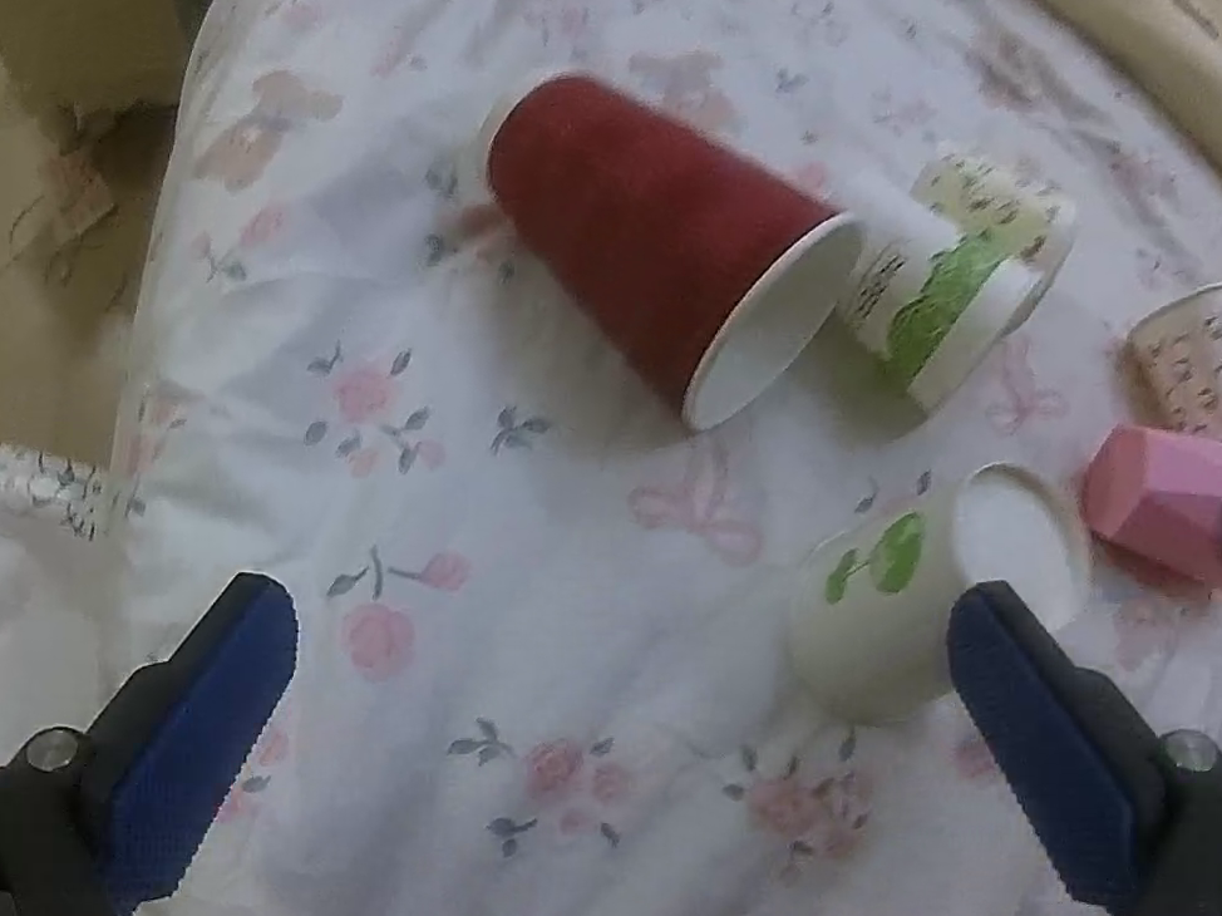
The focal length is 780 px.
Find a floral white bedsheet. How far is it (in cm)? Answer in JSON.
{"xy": [541, 823], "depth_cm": 18.9}
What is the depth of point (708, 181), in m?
0.23
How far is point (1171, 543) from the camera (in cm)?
25.7
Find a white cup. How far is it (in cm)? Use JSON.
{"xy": [876, 591], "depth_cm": 20.7}
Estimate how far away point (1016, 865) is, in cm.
20.0
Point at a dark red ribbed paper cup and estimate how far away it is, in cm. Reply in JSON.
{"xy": [701, 262], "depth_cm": 22.2}
